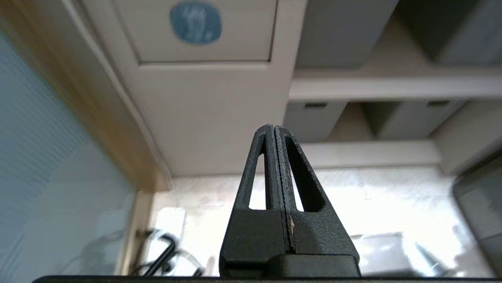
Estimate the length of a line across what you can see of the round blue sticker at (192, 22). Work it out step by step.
Actual size: about 9.9 cm
Edges: (170, 22), (220, 22)
Size in the image = 220 - 170 = 50 px
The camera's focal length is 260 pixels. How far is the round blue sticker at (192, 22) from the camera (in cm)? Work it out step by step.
Depth = focal length * actual size / size in the image = 260 * 9.9 / 50 = 51.5 cm
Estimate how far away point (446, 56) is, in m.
0.751
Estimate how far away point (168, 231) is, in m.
0.901
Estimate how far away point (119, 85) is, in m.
0.562
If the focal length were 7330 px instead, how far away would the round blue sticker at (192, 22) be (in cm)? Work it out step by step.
Depth = focal length * actual size / size in the image = 7330 * 9.9 / 50 = 1451.3 cm
